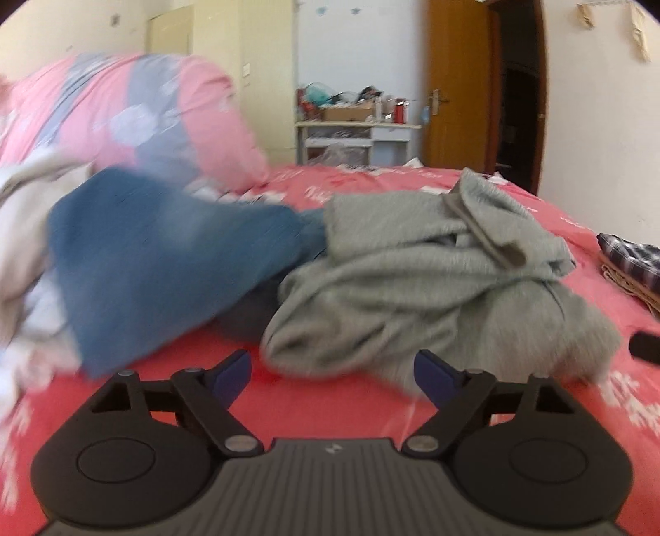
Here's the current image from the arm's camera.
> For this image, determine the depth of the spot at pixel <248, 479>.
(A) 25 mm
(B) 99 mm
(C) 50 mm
C
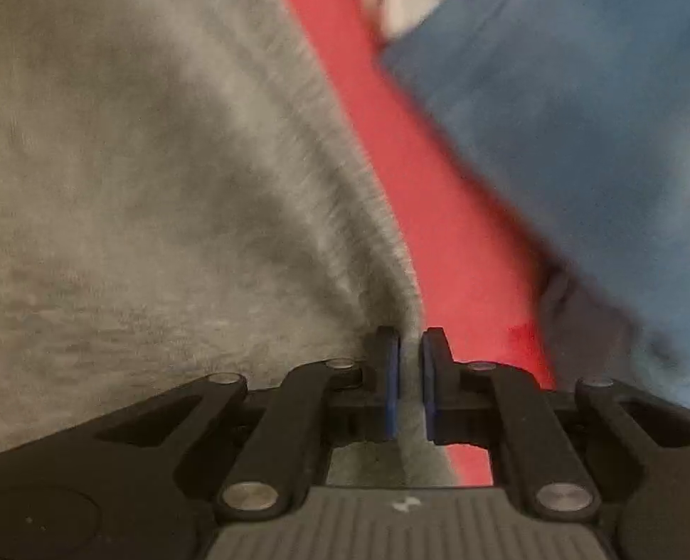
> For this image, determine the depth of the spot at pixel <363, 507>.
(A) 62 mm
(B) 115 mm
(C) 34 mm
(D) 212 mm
A
